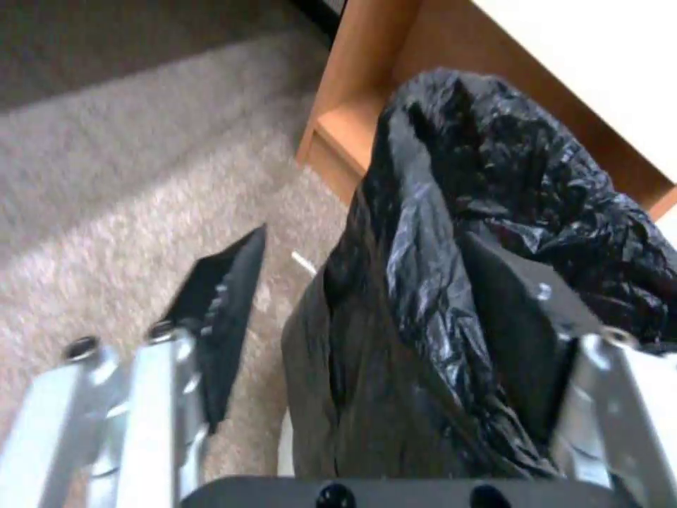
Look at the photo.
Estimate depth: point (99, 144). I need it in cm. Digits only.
42.2
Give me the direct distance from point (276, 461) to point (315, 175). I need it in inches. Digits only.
13.5
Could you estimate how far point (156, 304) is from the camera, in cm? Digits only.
36.0
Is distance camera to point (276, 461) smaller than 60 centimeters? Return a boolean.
True
